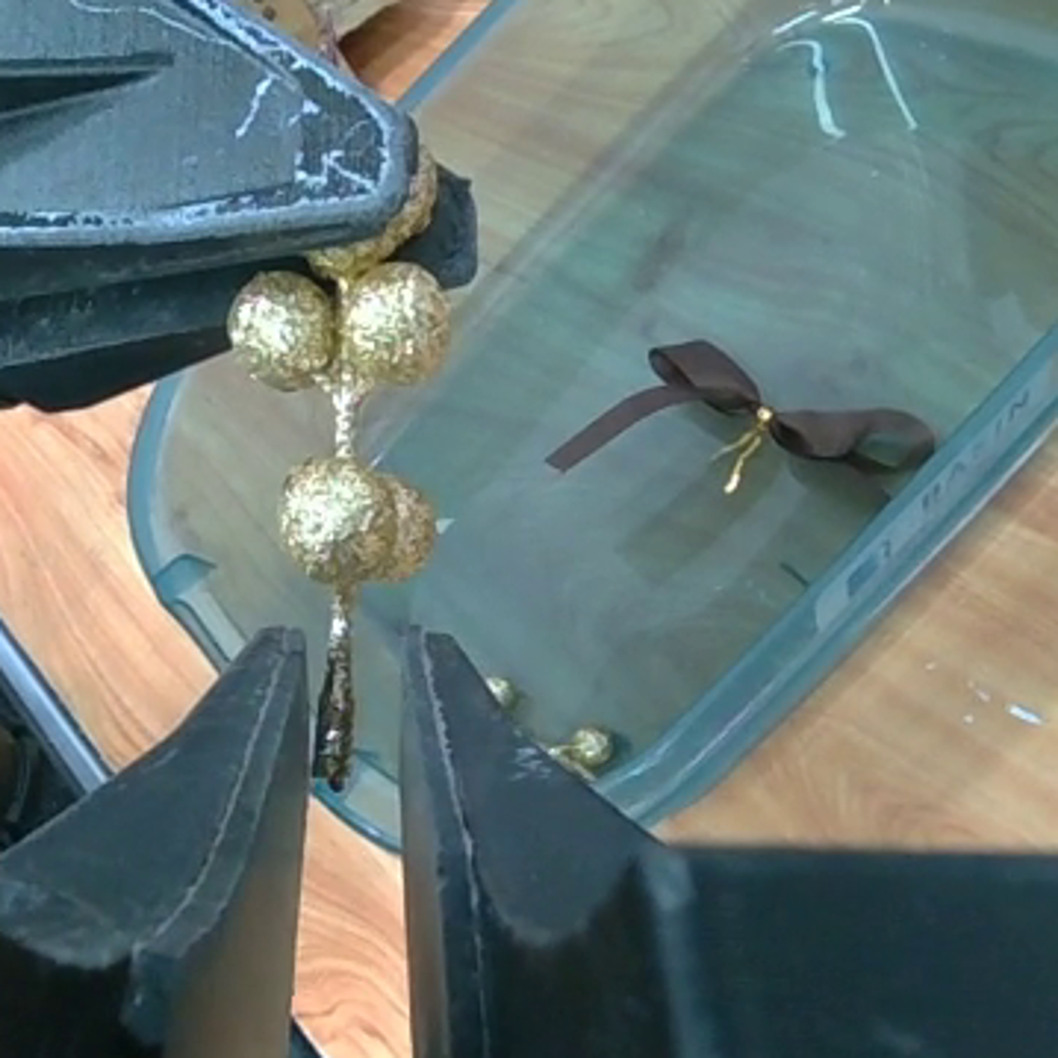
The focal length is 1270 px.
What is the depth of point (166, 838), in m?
0.09
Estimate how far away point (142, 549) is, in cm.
41.4
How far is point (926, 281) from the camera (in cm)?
41.1
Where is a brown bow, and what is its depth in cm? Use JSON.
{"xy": [696, 369], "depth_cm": 41.8}
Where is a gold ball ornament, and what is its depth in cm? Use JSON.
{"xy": [281, 325], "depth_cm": 14.7}
